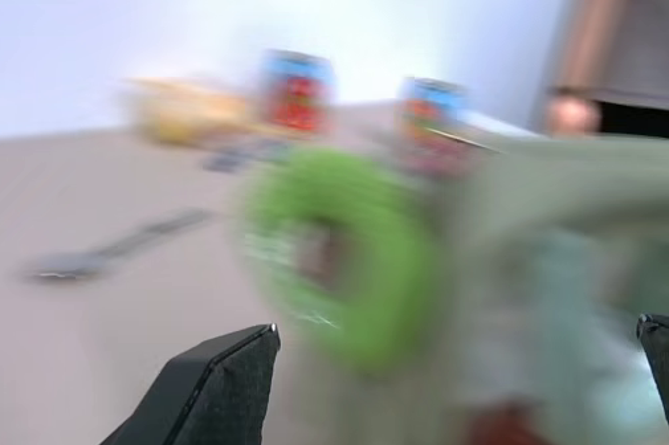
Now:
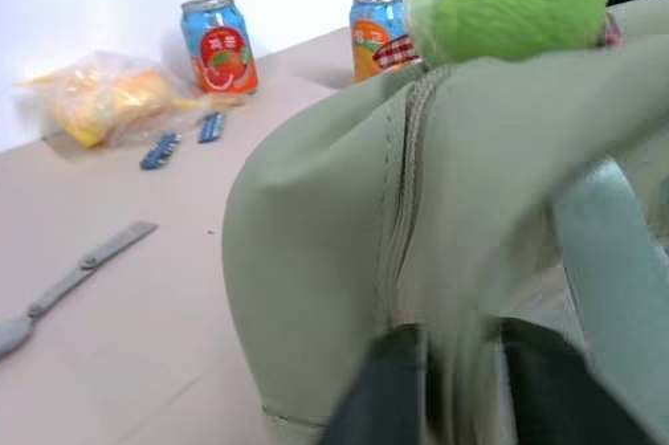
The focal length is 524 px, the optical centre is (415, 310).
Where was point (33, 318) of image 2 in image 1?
[106, 257]
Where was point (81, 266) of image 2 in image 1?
[149, 229]
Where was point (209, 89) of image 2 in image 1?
[278, 122]
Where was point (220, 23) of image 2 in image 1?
[307, 74]
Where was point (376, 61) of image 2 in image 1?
[420, 133]
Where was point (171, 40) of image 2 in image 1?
[256, 76]
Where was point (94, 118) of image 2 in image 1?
[181, 122]
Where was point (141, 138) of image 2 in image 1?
[211, 145]
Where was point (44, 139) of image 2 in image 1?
[131, 128]
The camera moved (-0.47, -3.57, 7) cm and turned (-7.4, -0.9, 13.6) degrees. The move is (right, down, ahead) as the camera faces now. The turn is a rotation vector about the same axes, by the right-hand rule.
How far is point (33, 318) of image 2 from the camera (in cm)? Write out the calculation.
Match in image 1: (106, 257)
Lens distortion: too large to triangulate
Estimated depth ~ 28.8 cm
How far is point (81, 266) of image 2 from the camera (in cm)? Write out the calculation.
Match in image 1: (149, 229)
Lens distortion: small
Without the rotation = (149, 229) rotated by (7.4, 0.9, -13.6) degrees = (134, 225)
Shift in x = 134 - 81 = 53 px
Pixels from centre = 134 - 415 = -281 px
Depth = (focal length * move right - pixels from centre * move ahead) / shift = (524 * (-0.47) - (-281) * 7) / 53 = (-246.28 - (-1967)) / 53 = 1720.72 / 53 = 32.5 cm
